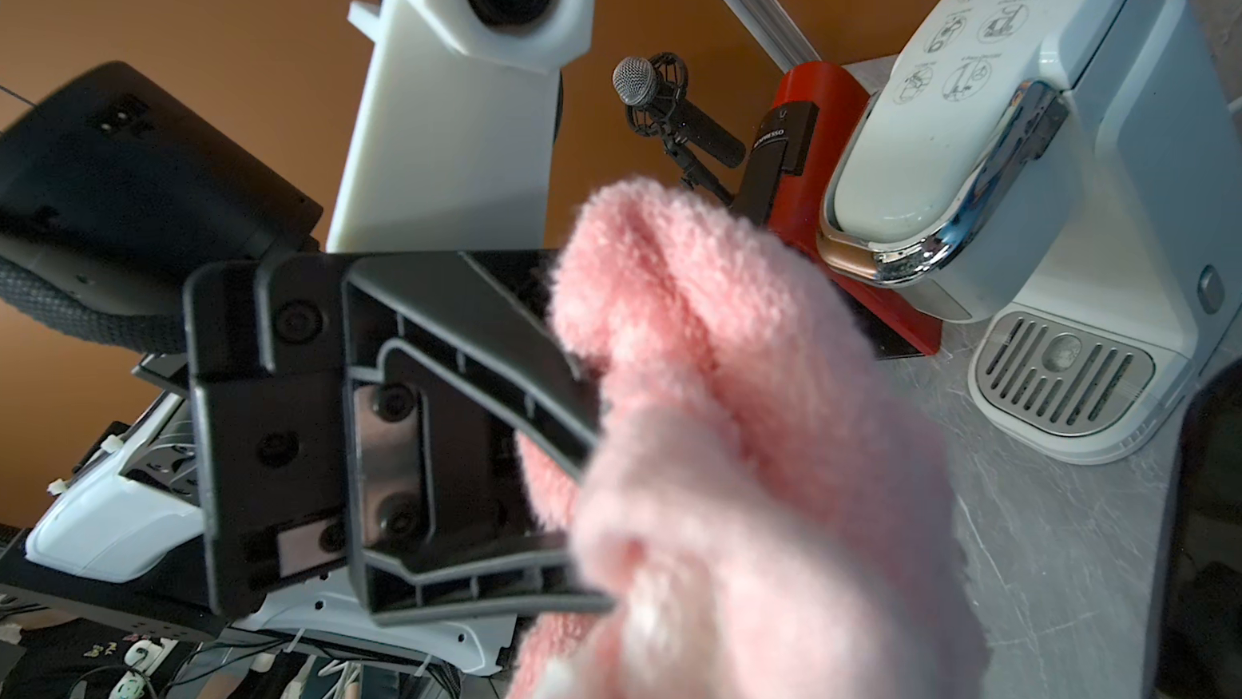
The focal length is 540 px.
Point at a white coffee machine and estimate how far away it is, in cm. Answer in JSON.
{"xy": [1042, 192], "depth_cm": 24.9}
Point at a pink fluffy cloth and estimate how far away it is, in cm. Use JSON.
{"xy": [782, 661], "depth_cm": 5.3}
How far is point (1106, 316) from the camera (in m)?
0.359
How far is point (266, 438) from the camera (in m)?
0.088
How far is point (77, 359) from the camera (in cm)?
55.8
